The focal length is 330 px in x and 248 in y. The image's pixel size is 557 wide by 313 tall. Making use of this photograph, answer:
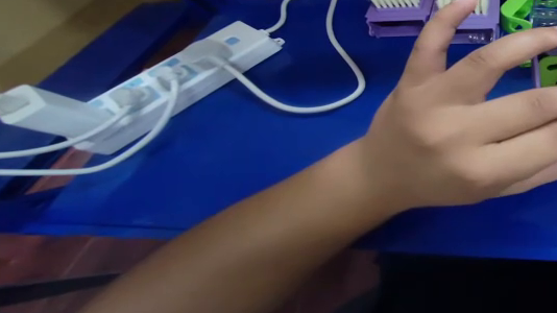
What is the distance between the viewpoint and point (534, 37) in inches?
3.93

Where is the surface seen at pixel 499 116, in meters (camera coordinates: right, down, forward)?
(0.076, -0.015, 0.111)

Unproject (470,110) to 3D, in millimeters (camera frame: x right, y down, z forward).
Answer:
(67, -19, 118)

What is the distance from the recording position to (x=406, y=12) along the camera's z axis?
307 mm

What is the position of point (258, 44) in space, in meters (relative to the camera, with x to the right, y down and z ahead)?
(-0.031, -0.161, 0.413)

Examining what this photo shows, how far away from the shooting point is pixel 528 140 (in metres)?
0.110

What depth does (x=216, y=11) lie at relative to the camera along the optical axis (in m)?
0.531

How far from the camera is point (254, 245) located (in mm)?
240

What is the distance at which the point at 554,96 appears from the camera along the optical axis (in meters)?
0.106

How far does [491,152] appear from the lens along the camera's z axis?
0.372ft

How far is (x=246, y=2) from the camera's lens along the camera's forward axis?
19.97 inches

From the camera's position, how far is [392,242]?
0.227m
